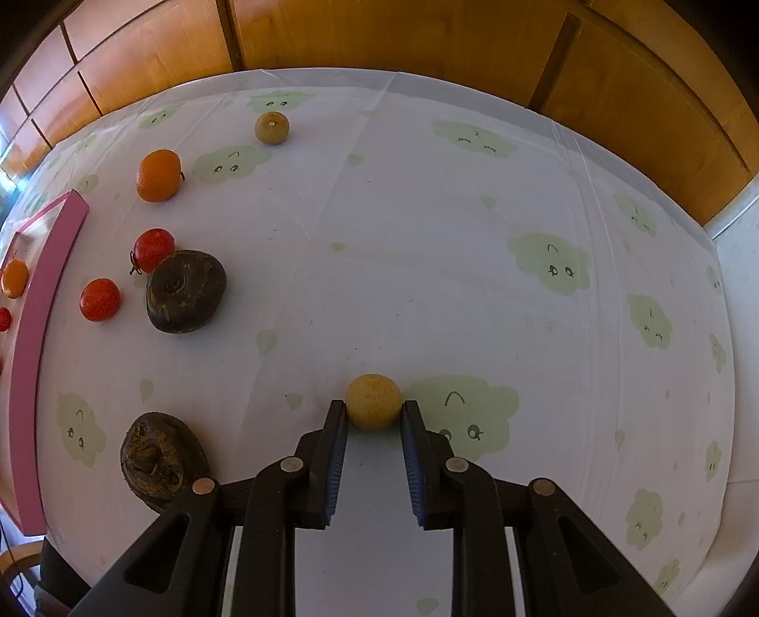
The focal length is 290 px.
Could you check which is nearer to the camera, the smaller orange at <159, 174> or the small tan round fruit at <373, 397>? small tan round fruit
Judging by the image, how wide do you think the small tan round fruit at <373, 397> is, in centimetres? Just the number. 2.2
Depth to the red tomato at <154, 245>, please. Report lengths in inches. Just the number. 5.0
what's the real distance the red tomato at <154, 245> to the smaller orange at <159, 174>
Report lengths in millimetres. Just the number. 60
